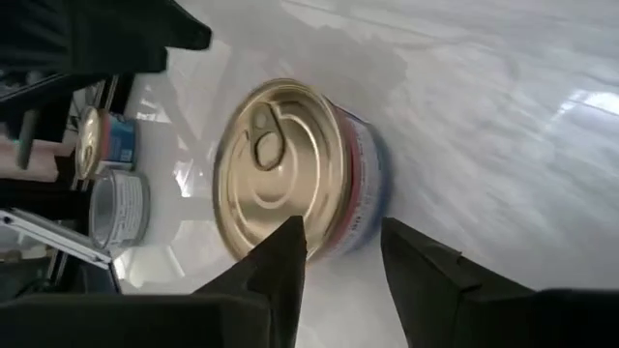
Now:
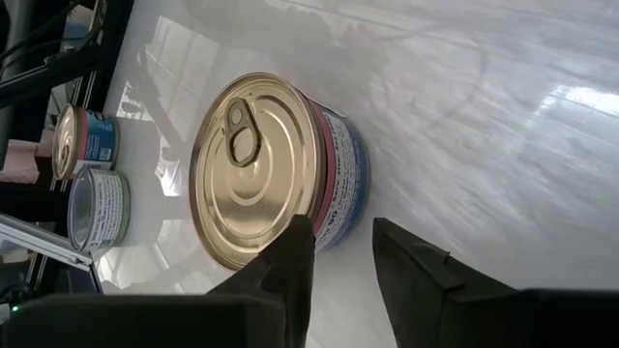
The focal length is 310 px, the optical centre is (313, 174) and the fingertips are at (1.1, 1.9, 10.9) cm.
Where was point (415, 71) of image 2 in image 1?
[440, 78]
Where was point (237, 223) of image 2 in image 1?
[260, 226]
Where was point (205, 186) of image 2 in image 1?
[228, 188]
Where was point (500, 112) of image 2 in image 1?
[529, 120]
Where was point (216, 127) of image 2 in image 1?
[240, 130]
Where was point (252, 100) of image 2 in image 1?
[278, 105]
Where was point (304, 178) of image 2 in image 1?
[329, 184]
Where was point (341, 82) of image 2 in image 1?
[365, 88]
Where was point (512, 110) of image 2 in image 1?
[542, 119]
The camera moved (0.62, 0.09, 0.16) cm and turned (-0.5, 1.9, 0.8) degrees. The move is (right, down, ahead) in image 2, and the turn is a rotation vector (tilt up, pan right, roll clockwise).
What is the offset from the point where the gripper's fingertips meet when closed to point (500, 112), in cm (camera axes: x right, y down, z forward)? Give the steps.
Same point in image 1: (529, 120)
Lens distortion: small
Without the rotation = (529, 120) rotated by (0.5, -1.9, -0.8) degrees = (514, 116)
Parallax in x = 514 − 500 = 14 px
Pixels from centre = 514 − 313 = 201 px
Depth = (focal length × move right − pixels from centre × move ahead) ÷ parallax = (310 × 0.62 − 201 × 0.16) ÷ 14 = (192.2 − 32.16) ÷ 14 = 160.04 ÷ 14 = 11.4 cm
Right of the camera = (x − centre x) × depth ÷ focal length = (500 − 313) × 11.4 ÷ 310 = 6.9 cm
Down from the camera = (y − centre y) × depth ÷ focal length = (112 − 174) × 11.4 ÷ 310 = -2.3 cm
From the fingertips = (right, down, depth) − fingertips = (6.9, -2.3, 11.4) − (1.1, 1.9, 10.9) = (5.8, -4.2, 0.5) cm
Between the fingers? no
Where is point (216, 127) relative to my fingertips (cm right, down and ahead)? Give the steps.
Same point in image 1: (240, 130)
Lens distortion: small, but there's too little parallax to triangulate reliably
Estimated depth ≈ 15.9 cm
Right of the camera = (x − centre x) × depth ÷ focal length = (216 − 313) × 15.9 ÷ 310 = -5.0 cm
Down from the camera = (y − centre y) × depth ÷ focal length = (127 − 174) × 15.9 ÷ 310 = -2.4 cm
From the fingertips = (right, down, depth) − fingertips = (-5.0, -2.4, 15.9) − (1.1, 1.9, 10.9) = (-6.1, -4.3, 5.0) cm
Between the fingers? no
